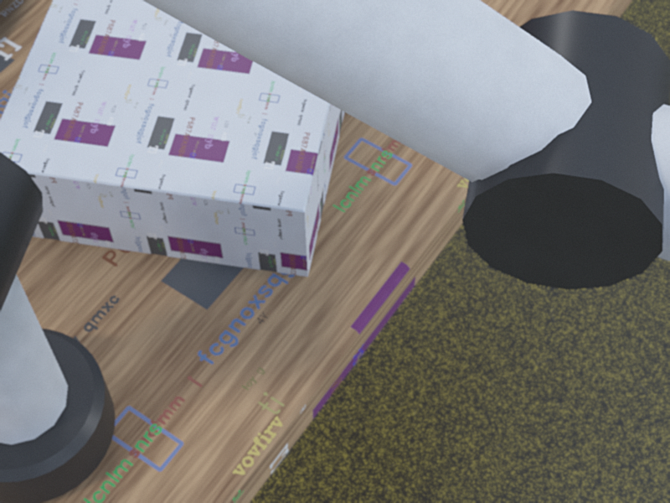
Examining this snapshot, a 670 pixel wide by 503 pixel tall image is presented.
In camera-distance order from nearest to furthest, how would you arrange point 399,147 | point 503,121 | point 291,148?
point 503,121 → point 291,148 → point 399,147

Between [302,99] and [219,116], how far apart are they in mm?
43

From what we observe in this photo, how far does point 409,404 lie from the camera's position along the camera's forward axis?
1.34m

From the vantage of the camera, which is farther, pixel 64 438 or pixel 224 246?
pixel 224 246

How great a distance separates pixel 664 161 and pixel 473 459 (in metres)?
1.03

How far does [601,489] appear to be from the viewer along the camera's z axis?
1280mm

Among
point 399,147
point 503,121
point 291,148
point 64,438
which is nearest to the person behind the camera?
point 503,121

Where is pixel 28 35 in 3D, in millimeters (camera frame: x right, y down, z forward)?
(-182, -128, 659)

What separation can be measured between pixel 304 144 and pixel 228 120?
0.04 m

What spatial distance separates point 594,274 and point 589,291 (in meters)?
1.12

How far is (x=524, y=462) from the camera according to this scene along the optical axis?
1.30m

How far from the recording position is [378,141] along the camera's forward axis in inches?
24.15

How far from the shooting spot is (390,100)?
0.931 feet

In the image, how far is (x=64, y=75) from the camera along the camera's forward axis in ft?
1.85

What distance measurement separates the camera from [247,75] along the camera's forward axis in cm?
56.3

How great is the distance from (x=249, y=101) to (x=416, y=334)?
87.1 centimetres

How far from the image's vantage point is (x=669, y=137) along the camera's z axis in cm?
31.6

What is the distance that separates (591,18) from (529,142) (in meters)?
0.05

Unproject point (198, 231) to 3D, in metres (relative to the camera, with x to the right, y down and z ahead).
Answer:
(-0.067, -0.010, 0.547)

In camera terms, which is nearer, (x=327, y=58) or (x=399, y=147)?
(x=327, y=58)

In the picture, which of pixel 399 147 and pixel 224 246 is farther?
pixel 399 147

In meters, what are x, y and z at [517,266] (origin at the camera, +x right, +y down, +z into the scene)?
(0.056, 0.004, 0.339)

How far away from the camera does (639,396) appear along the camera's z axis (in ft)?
4.41
